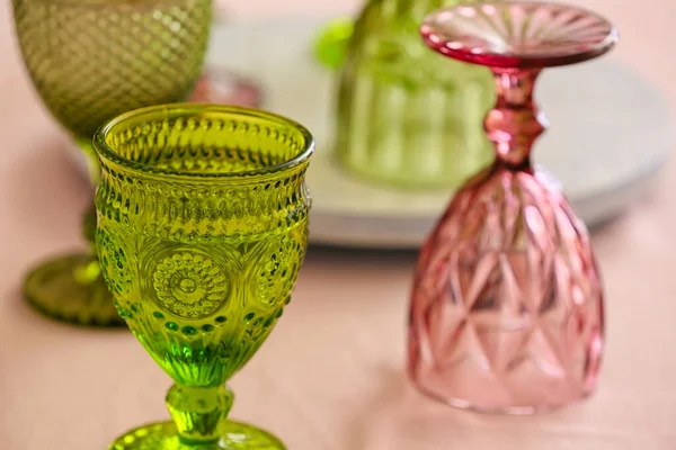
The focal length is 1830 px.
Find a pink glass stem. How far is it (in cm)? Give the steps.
Pixel: (515, 117)
Endpoints: (514, 168), (516, 70)
Size in pixels = √((516 − 514)² + (168 − 70)²) = 98 px
Actual size ≈ 4.2 cm
Distance = focal length × actual size ÷ size in pixels = 1830 × 4.2 ÷ 98 = 78.4 cm
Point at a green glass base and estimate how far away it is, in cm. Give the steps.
Pixel: (72, 291)
Endpoints: (29, 273), (123, 321)
Size in pixels = √((123 − 29)² + (321 − 273)²) = 106 px
Actual size ≈ 5.1 cm
Distance = focal length × actual size ÷ size in pixels = 1830 × 5.1 ÷ 106 = 88.0 cm
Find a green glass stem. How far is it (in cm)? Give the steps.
Pixel: (199, 412)
Endpoints: (169, 410), (227, 414)
Size in pixels = √((227 − 169)² + (414 − 410)²) = 58 px
Actual size ≈ 2.4 cm
Distance = focal length × actual size ÷ size in pixels = 1830 × 2.4 ÷ 58 = 75.7 cm
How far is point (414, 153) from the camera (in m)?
0.991
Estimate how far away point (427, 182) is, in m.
0.982
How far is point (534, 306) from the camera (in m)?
0.818
